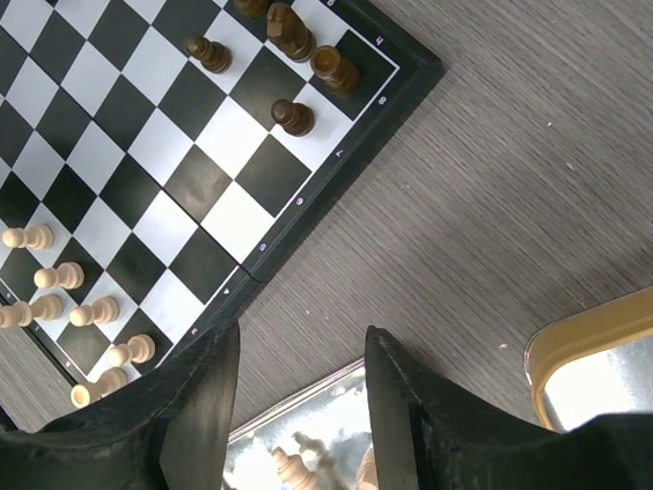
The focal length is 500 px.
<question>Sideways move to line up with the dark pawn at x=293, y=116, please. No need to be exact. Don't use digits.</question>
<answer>Left four millimetres</answer>
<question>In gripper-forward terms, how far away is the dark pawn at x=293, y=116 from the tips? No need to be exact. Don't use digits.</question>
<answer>One hundred twenty-nine millimetres</answer>
